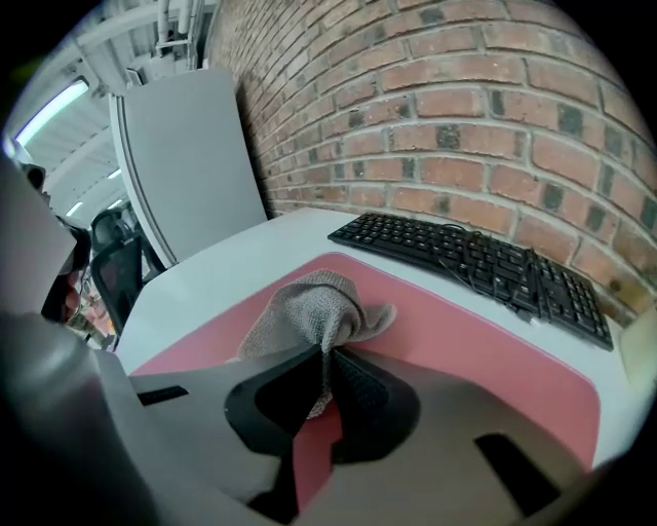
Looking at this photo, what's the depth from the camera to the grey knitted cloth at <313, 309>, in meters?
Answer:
0.113 m.
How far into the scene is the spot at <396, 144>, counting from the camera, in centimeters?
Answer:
23.4 cm.
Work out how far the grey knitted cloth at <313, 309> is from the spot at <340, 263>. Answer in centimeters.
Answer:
11.2 cm.
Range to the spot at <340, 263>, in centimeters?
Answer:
21.6 cm.
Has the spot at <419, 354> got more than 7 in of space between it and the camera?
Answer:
No.
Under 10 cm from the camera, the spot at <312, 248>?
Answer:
No.
